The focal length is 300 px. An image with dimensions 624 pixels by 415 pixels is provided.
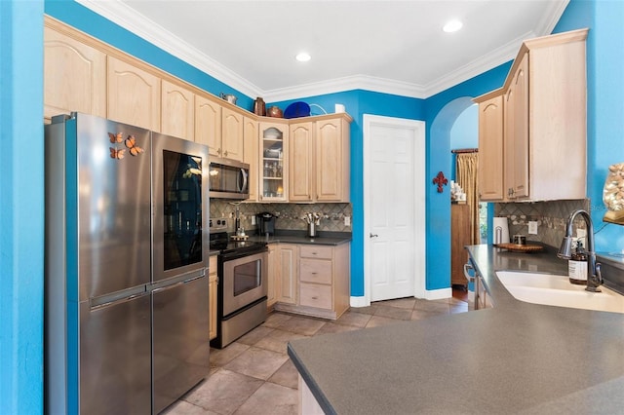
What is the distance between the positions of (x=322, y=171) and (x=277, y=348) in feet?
6.61

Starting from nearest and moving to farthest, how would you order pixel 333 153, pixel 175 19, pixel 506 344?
1. pixel 506 344
2. pixel 175 19
3. pixel 333 153

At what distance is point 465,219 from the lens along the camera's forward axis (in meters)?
4.70

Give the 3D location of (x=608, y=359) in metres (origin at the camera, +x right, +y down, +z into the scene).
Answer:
(0.71, 0.37, 0.73)

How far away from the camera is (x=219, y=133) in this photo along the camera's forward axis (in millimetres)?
3090

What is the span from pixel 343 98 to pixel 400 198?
1.52 meters

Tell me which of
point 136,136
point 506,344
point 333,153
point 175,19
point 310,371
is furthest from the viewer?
point 333,153

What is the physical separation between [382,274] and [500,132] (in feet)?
7.25

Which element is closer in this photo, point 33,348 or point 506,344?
point 506,344

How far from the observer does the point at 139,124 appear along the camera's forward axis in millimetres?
2250

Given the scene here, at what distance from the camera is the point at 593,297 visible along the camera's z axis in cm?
142

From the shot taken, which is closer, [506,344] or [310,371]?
[310,371]

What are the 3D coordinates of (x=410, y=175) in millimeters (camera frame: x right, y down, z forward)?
(1371, -439, 4176)

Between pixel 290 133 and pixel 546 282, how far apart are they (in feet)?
9.86

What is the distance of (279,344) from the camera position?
282 cm

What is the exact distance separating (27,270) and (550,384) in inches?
75.8

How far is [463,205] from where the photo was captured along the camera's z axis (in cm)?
475

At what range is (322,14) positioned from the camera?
8.25ft

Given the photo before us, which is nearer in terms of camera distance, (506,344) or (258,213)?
(506,344)

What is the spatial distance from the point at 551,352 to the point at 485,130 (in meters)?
2.57

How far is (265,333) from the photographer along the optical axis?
10.0 ft

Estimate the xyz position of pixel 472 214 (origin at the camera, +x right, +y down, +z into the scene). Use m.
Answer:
(3.15, 0.14, 5.92)

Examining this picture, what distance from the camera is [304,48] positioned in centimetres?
306
